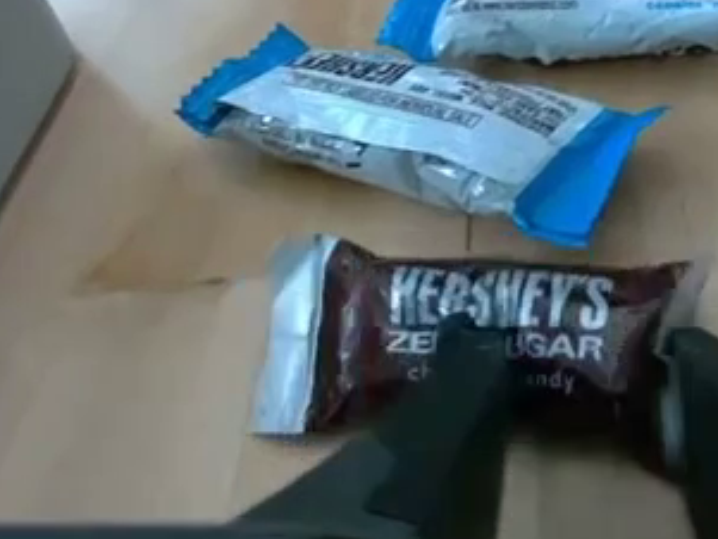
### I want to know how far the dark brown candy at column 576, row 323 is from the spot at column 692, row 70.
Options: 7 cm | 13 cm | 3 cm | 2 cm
7 cm

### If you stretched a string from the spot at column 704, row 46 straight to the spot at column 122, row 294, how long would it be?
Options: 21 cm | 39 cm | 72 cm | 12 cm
12 cm

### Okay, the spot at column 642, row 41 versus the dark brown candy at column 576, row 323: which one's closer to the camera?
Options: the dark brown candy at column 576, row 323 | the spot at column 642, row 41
the dark brown candy at column 576, row 323

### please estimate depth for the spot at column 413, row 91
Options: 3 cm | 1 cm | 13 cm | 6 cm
13 cm

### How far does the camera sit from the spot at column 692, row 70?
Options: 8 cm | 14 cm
14 cm

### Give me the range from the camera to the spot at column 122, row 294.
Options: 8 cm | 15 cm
15 cm

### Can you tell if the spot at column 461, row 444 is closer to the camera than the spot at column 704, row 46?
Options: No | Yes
Yes

